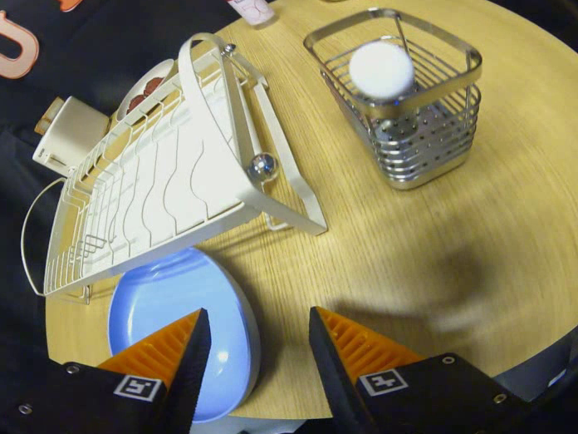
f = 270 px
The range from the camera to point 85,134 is 49 cm.
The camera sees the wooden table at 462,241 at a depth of 14 cm.
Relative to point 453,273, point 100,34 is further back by 29 cm.
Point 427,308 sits 14 cm from the camera.
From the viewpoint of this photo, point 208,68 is 40 cm away.
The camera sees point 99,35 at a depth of 43 cm.
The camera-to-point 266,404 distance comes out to 16 cm.
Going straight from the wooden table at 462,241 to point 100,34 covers 88 cm.
